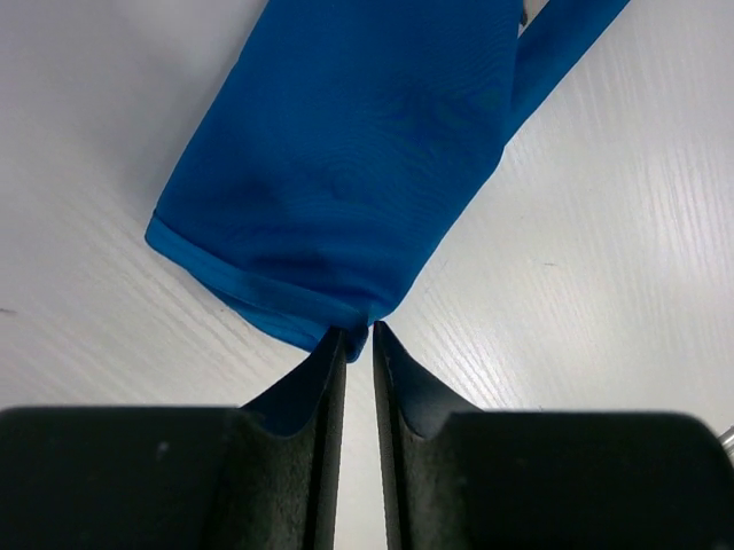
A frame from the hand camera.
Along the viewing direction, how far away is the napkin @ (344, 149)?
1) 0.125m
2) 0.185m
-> 1
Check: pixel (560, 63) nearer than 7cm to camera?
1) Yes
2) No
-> 2
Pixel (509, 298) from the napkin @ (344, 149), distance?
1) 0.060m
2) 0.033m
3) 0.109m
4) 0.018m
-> 3
